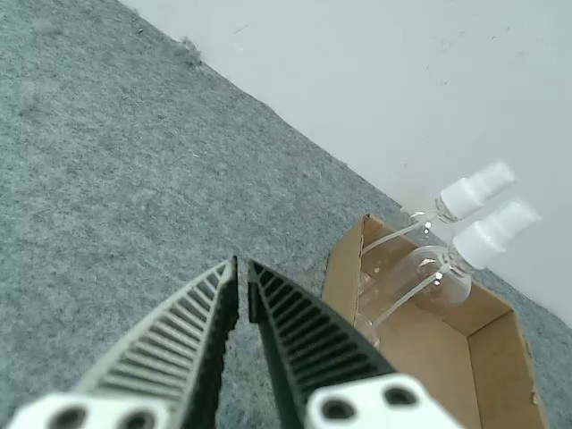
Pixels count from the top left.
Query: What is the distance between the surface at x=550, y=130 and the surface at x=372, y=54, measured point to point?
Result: Close to 20.7 cm.
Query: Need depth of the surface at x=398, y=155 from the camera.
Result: About 51.4 cm.
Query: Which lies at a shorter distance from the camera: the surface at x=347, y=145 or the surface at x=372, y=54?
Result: Going with the surface at x=372, y=54.
